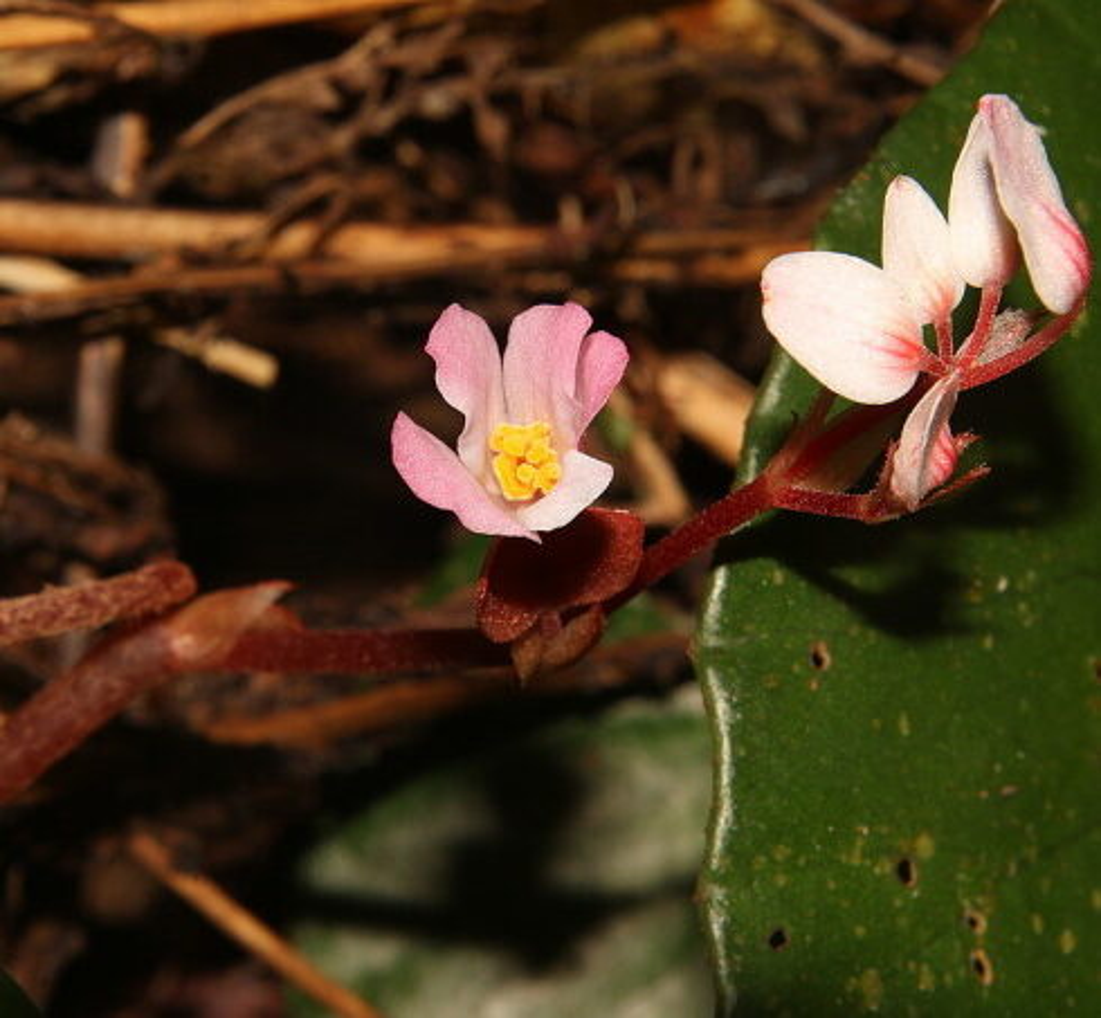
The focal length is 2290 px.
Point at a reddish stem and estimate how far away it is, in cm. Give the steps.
Location: (360, 650)
Edge pixels: (212, 666), (506, 650)
Size in pixels = √((506 − 212)² + (666 − 650)²) = 294 px
Actual size ≈ 2.1 cm
Depth = focal length × actual size ÷ size in pixels = 2290 × 2.1 ÷ 294 = 16.4 cm
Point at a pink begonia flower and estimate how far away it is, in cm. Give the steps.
Location: (929, 288)
Edge pixels: (848, 396), (1045, 153)
Size in pixels = √((1045 − 848)² + (396 − 153)²) = 313 px
Actual size ≈ 1.9 cm
Depth = focal length × actual size ÷ size in pixels = 2290 × 1.9 ÷ 313 = 13.9 cm
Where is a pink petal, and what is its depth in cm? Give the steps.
Location: (1036, 205)
Edge pixels: (994, 95), (1072, 306)
Size in pixels = √((1072 − 994)² + (306 − 95)²) = 225 px
Actual size ≈ 1.4 cm
Depth = focal length × actual size ÷ size in pixels = 2290 × 1.4 ÷ 225 = 14.2 cm
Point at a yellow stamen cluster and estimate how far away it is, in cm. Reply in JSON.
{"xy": [524, 461], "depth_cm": 15.3}
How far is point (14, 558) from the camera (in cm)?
22.0
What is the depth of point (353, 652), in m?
0.165
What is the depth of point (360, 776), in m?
0.234
